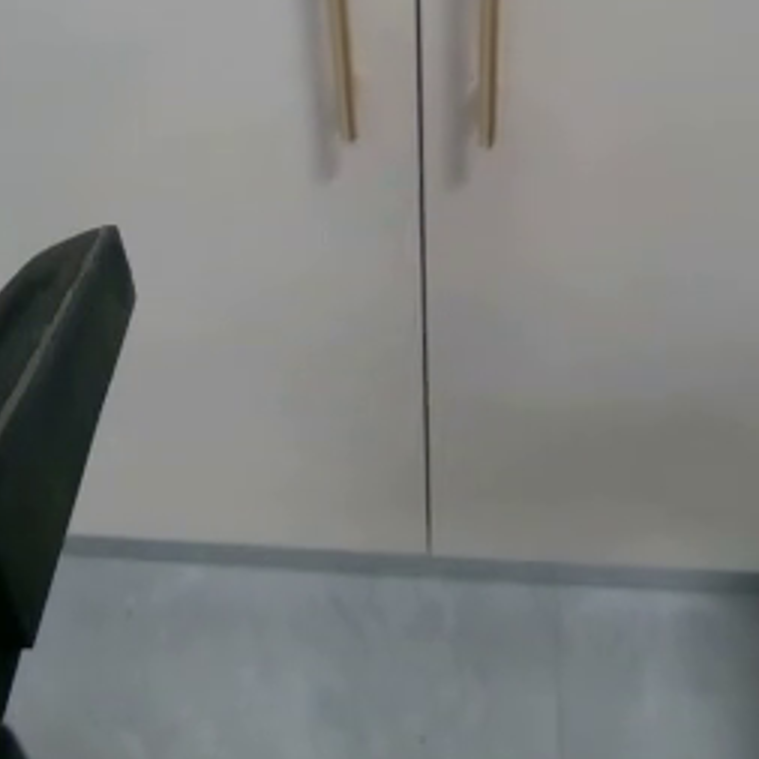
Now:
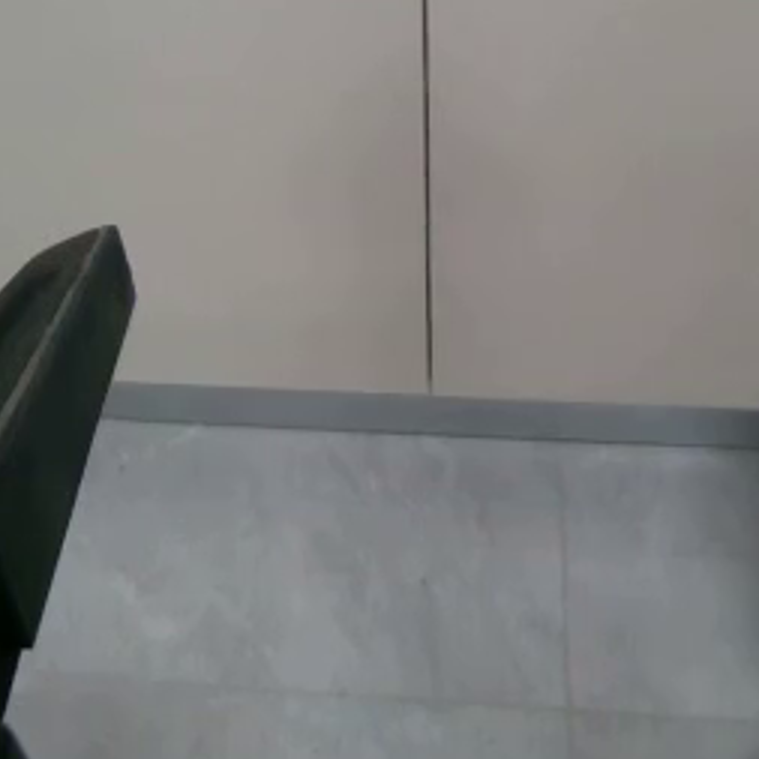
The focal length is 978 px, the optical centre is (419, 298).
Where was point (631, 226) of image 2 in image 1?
[624, 418]
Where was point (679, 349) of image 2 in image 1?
[672, 518]
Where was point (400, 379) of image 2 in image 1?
[394, 535]
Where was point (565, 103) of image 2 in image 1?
[558, 317]
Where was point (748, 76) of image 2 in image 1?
[737, 297]
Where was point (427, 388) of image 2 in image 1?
[425, 547]
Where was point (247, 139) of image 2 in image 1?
[248, 343]
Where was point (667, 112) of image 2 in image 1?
[658, 326]
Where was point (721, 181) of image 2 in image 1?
[712, 382]
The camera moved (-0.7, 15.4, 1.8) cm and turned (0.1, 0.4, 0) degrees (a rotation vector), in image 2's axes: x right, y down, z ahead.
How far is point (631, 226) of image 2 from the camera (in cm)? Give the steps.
In image 1: (624, 418)
Lens distortion: small
Corrected for the turn = (624, 418) rotated by (-0.1, -0.4, 0) degrees = (617, 420)
Disparity in y = 420 - 226 = 194 px
Pixels from centre = 420 - 298 = 122 px
Depth = (focal length · move down - pixels from centre · move ahead) / disparity = (978 · 15.4 - 122 · 1.8) / 194 = (15061.2 - 219.6) / 194 = 14841.6 / 194 = 76.5 cm
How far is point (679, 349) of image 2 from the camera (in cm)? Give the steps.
In image 1: (672, 518)
Lens distortion: small
Corrected for the turn = (672, 518) rotated by (-0.1, -0.4, 0) degrees = (665, 519)
Disparity in y = 519 - 349 = 170 px
Pixels from centre = 519 - 298 = 221 px
Depth = (focal length · move down - pixels from centre · move ahead) / disparity = (978 · 15.4 - 221 · 1.8) / 170 = (15061.2 - 397.8) / 170 = 14663.4 / 170 = 86.3 cm
